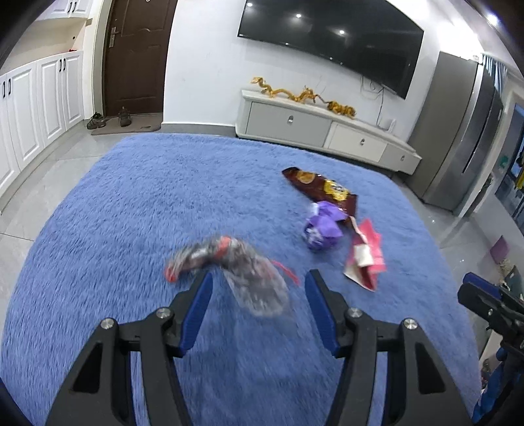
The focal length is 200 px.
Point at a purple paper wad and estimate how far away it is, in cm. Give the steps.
Position in the image: (323, 232)
Endpoints: (307, 221), (342, 232)
Apparent size = sqrt((342 - 307)^2 + (232 - 221)^2) = 37 px
True size: about 3.5 cm
Depth = focal length * true size / apparent size = 200 * 3.5 / 37 = 18.9 cm
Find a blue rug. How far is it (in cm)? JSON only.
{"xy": [159, 193], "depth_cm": 21.4}
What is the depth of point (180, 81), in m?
1.147
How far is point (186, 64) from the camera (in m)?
1.057
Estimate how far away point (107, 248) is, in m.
0.148
